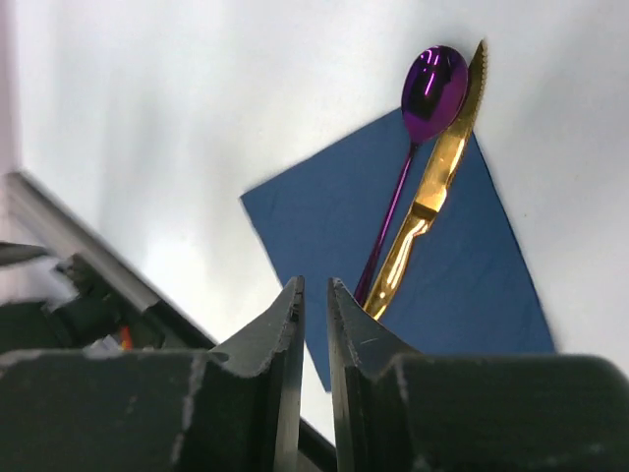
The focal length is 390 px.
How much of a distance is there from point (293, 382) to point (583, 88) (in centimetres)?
21.5

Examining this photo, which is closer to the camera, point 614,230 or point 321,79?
point 614,230

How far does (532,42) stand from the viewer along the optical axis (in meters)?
0.21

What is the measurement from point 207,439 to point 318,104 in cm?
27.6

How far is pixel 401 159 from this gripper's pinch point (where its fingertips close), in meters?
0.15

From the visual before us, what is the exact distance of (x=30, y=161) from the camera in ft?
1.84

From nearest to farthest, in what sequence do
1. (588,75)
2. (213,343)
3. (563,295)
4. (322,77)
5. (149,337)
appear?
1. (588,75)
2. (563,295)
3. (322,77)
4. (213,343)
5. (149,337)

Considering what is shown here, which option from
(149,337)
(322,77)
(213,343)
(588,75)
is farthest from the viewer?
(149,337)

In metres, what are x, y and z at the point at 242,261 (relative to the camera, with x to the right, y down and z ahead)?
(-0.075, 0.022, 0.377)

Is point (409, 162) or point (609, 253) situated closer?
point (609, 253)

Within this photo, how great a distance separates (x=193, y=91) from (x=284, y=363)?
1.097 feet

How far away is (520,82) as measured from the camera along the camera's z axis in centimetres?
21.6

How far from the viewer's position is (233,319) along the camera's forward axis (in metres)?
0.41

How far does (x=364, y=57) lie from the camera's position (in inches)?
10.20

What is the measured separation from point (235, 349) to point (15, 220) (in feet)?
2.43

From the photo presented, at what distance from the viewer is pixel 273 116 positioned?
0.31 meters

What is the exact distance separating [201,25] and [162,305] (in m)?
0.32

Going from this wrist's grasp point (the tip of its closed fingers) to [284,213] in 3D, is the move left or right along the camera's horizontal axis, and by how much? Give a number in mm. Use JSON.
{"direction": "left", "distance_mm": 28}

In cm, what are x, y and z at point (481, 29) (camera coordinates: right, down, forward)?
(9.3, -12.0, 21.9)

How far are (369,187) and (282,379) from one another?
22.5 cm

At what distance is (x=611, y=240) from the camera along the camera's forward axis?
0.703 ft

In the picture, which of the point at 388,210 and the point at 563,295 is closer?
the point at 563,295

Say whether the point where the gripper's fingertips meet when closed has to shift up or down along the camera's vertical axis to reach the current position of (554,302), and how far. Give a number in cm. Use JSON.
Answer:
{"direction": "down", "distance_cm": 2.3}

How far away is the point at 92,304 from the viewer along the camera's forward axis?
49.3 cm

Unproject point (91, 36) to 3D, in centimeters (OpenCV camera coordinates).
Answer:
(-24.2, -21.4, 40.5)

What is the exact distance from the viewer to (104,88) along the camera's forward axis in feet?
1.37

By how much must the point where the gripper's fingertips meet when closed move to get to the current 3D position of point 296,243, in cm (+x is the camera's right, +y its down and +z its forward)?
(-1.8, -1.2, 18.5)
